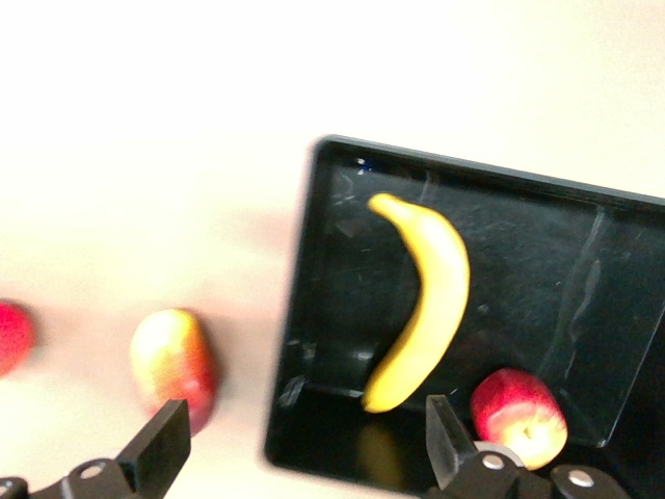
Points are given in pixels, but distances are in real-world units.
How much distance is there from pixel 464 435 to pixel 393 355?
242 millimetres

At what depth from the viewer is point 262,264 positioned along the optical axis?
369 mm

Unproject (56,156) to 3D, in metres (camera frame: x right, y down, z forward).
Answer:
(-0.250, -0.087, 0.357)

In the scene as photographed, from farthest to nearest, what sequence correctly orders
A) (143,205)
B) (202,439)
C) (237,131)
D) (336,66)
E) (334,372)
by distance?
1. (202,439)
2. (334,372)
3. (143,205)
4. (237,131)
5. (336,66)

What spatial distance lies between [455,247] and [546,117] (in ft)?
0.411

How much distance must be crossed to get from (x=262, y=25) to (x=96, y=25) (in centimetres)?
13.8

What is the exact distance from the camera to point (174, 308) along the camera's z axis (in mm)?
389

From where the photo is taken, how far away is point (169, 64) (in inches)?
12.91

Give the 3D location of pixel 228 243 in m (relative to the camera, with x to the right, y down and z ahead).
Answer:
(-0.098, -0.009, 0.366)

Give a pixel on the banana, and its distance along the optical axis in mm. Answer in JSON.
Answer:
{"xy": [427, 301], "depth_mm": 328}

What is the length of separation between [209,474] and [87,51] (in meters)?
0.432

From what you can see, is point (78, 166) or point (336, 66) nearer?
point (336, 66)

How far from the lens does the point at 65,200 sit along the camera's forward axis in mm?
368

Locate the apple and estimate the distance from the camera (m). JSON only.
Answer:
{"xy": [520, 416], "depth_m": 0.334}

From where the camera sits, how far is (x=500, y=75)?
309 millimetres

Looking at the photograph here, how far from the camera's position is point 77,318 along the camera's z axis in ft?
1.315

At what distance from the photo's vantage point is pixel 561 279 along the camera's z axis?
0.348 meters

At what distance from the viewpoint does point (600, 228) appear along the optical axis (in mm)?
334

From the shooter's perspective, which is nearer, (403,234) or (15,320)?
(403,234)

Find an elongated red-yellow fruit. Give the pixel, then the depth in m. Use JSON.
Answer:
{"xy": [175, 358], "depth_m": 0.356}

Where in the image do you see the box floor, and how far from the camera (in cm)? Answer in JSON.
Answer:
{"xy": [582, 239], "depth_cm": 33.8}
